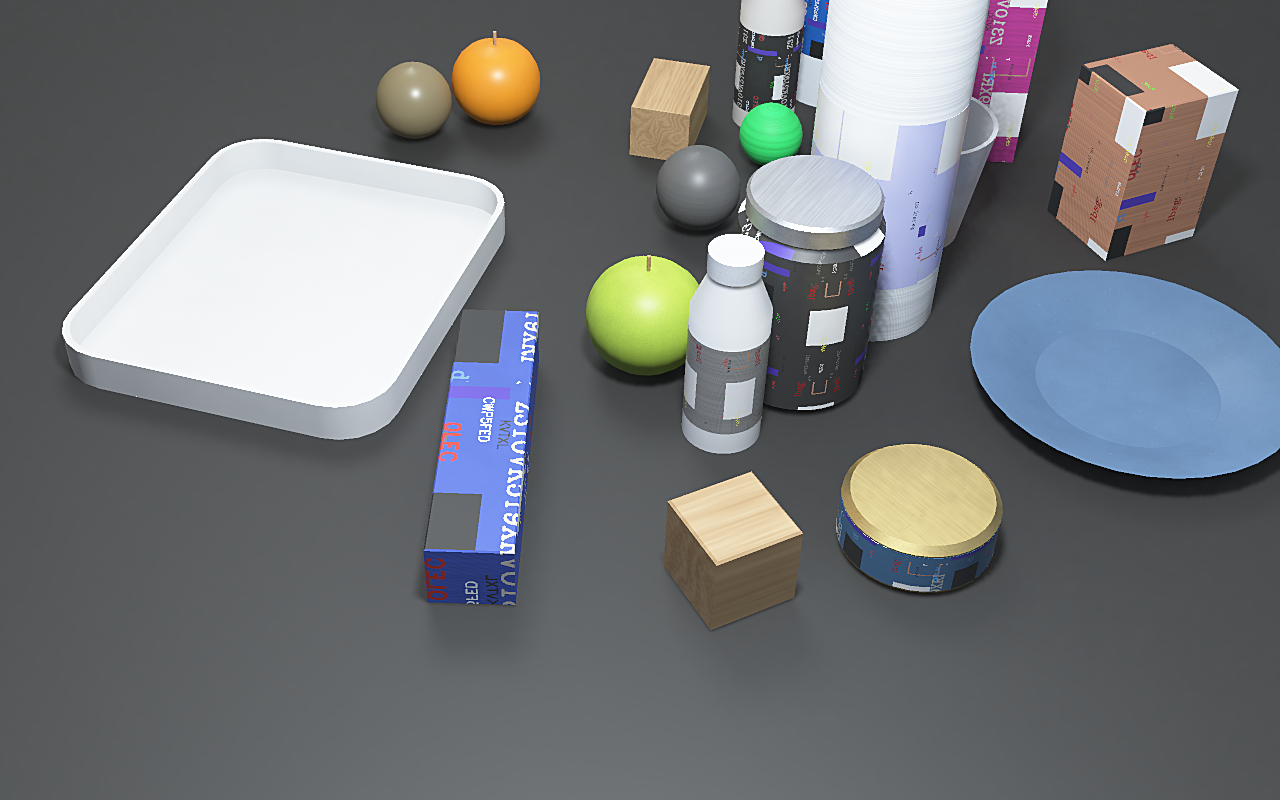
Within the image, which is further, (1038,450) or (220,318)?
(220,318)

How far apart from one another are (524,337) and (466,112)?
298 mm

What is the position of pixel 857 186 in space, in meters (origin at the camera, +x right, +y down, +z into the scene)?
(0.121, -0.119, 0.888)

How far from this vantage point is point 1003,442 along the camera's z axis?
0.928 meters

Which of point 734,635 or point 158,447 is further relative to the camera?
point 158,447

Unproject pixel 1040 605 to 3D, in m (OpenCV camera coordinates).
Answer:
(0.209, 0.107, 0.833)

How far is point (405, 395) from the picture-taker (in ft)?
3.074

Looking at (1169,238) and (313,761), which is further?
(1169,238)

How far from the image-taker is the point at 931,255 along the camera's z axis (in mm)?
969

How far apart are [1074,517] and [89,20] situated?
0.867 m

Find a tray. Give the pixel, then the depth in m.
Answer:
[290, 288], 1.013 m

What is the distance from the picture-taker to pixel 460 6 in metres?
1.313

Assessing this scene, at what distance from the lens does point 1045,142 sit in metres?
1.181

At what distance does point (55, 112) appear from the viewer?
3.834ft

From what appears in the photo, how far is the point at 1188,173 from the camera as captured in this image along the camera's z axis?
1049mm

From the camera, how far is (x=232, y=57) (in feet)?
4.061

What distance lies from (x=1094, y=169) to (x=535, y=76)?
0.397 meters

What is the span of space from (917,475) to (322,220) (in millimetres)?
451
